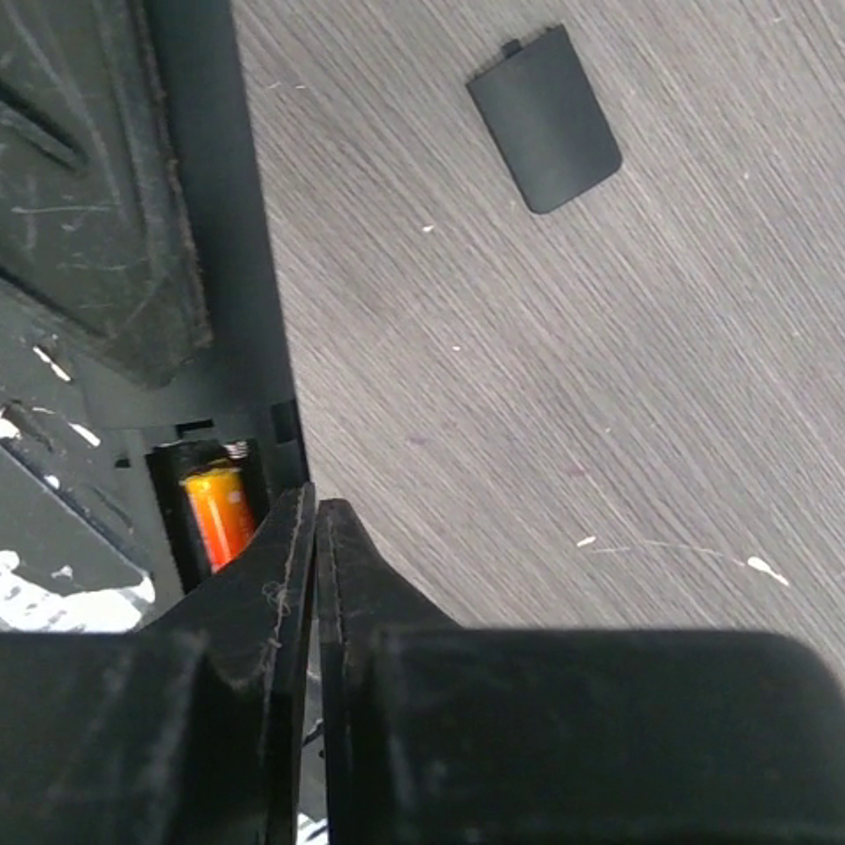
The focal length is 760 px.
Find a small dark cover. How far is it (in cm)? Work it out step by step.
Position in the image: (534, 92)
Opposite edges: (497, 143), (593, 95)
Size in pixels = √((593 - 497)² + (143 - 95)²) = 107 px
True size ≈ 3.8 cm
Depth = focal length × true size / size in pixels = 760 × 3.8 / 107 = 27.0 cm
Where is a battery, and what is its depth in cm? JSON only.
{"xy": [212, 488], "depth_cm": 14.7}
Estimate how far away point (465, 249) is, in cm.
29.7
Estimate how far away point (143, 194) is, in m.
0.110
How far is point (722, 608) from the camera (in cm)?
35.9
